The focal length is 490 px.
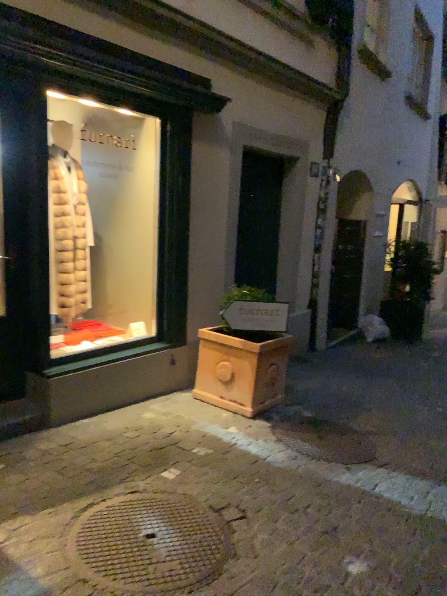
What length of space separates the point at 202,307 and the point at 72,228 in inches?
51.7

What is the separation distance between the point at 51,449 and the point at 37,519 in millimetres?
694

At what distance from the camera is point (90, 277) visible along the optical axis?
13.7 feet

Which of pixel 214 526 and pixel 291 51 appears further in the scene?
pixel 291 51

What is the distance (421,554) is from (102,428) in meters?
1.95

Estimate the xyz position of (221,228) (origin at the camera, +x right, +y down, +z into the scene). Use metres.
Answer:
(-0.01, -0.57, 4.45)

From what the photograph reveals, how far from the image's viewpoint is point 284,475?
2781 mm

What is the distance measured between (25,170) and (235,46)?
2126 millimetres

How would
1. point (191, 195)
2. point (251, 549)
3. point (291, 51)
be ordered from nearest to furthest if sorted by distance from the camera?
point (251, 549) < point (191, 195) < point (291, 51)

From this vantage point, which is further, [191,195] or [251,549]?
[191,195]

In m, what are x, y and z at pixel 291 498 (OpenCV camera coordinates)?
(0.35, 1.06, 2.53)

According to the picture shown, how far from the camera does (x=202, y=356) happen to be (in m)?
3.90

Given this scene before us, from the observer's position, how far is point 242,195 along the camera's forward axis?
4762 mm

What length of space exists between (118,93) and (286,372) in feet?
9.94

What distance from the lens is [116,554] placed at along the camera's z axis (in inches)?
78.9

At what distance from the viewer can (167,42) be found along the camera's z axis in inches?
141

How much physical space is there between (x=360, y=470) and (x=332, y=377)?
2.02 metres

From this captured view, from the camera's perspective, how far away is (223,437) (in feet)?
10.5

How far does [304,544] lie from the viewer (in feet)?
7.05

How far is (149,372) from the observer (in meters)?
3.85

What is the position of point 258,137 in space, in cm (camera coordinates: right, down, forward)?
(34, -145, 467)

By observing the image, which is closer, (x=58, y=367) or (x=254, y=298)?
(x=58, y=367)

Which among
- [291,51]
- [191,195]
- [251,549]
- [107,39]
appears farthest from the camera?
[291,51]
